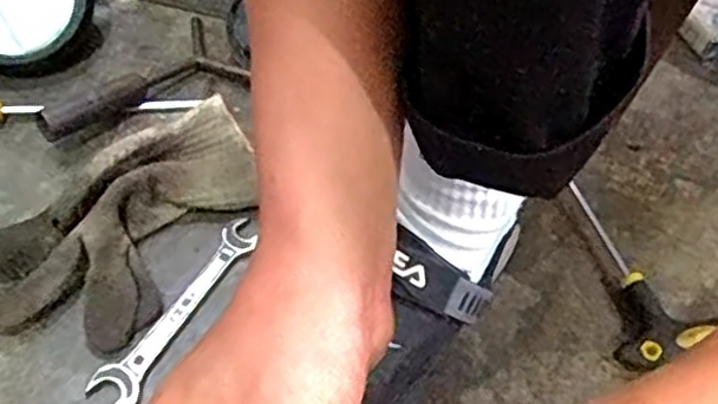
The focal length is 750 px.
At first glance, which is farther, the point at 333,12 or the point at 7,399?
the point at 7,399

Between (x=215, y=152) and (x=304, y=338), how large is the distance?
0.316 m

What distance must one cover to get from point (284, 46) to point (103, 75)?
1.115 feet

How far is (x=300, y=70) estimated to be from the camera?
265 millimetres

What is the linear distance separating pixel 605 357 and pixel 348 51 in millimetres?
284

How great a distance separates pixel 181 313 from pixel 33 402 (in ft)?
0.312

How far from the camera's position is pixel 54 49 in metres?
0.551

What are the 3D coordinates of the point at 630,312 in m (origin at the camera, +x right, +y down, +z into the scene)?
(0.162, 0.066, 0.468)

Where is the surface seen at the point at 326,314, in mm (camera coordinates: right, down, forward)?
(-11, 35, 239)

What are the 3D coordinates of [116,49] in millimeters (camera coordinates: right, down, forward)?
(-196, -123, 591)

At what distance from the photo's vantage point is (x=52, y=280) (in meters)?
0.438

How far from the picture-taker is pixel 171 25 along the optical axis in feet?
2.019

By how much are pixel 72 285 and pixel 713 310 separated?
0.401 meters

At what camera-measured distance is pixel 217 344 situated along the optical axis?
24.4cm

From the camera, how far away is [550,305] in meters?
0.482

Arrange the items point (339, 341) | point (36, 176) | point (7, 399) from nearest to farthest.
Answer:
point (339, 341)
point (7, 399)
point (36, 176)

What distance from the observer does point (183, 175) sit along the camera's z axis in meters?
0.493

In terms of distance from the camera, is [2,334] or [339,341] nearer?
[339,341]

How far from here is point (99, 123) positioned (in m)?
0.531

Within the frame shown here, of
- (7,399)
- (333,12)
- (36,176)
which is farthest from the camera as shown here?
(36,176)

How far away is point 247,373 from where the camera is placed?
233 millimetres

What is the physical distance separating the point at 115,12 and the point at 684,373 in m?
0.535

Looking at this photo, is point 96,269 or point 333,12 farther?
point 96,269
